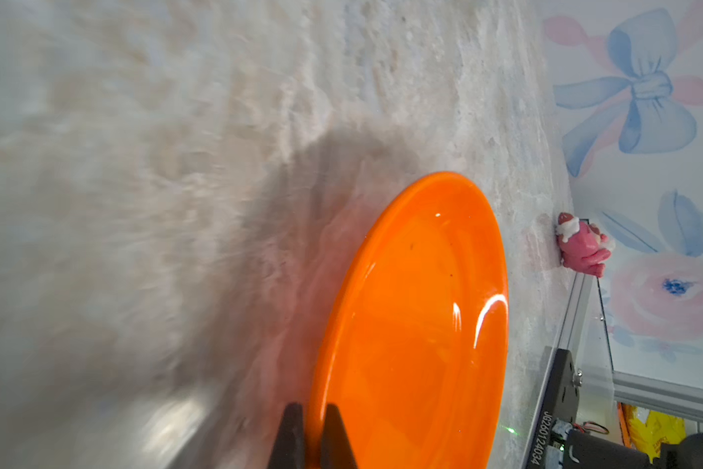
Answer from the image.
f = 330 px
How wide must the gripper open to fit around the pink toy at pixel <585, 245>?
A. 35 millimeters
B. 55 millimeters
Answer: B.
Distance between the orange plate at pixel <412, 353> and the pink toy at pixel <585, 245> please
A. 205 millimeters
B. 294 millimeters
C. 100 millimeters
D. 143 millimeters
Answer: B.
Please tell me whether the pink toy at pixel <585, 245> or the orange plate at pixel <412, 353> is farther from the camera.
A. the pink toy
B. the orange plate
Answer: A.
